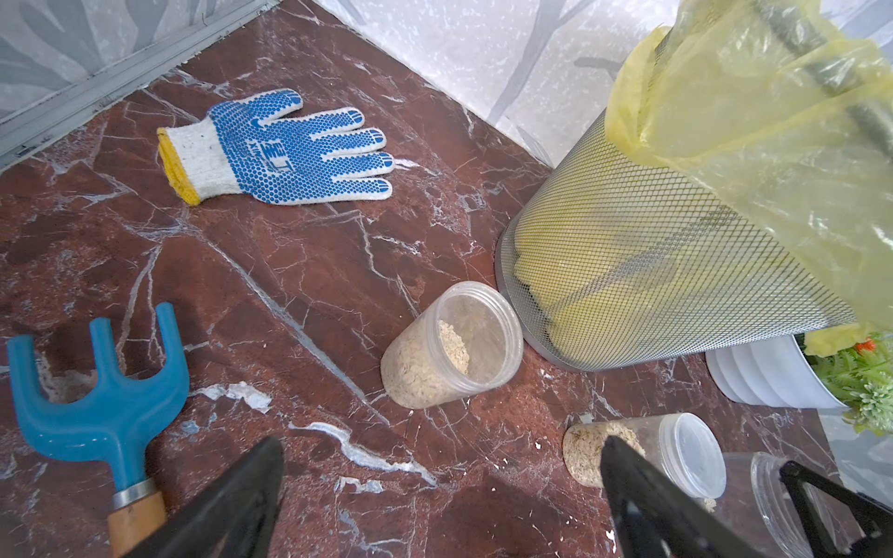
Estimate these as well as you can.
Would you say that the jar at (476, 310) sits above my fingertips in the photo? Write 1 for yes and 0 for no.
1
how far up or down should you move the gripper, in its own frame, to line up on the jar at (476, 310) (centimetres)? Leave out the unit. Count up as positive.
-2.6
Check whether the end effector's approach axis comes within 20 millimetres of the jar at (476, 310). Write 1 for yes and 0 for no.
0
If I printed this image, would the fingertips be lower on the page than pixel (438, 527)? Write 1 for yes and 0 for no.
0
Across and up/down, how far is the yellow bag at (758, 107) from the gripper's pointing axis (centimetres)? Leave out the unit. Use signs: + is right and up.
14.3, 8.8
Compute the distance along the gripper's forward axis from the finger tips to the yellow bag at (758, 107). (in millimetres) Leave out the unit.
98
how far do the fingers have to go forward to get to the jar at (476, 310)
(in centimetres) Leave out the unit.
11.6
